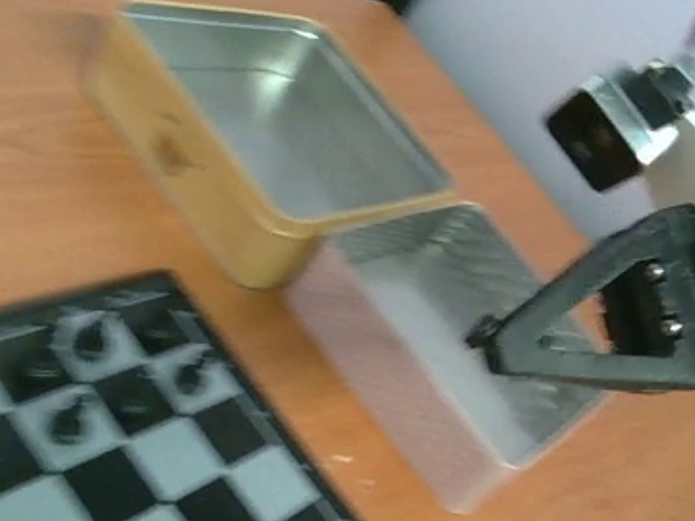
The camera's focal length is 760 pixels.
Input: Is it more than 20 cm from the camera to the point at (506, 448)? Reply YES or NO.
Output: YES
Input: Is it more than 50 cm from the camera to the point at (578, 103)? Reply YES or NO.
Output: NO
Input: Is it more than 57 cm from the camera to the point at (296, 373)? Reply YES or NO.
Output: NO
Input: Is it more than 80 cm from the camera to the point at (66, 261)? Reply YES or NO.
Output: NO
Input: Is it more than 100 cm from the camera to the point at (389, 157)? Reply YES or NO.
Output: NO
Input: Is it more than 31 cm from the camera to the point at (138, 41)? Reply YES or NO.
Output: YES
